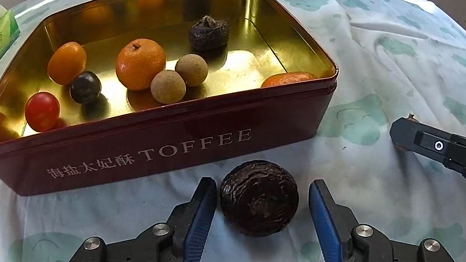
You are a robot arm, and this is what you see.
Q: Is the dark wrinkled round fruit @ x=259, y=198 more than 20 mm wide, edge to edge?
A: Yes.
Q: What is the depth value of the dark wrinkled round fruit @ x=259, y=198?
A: 100 mm.
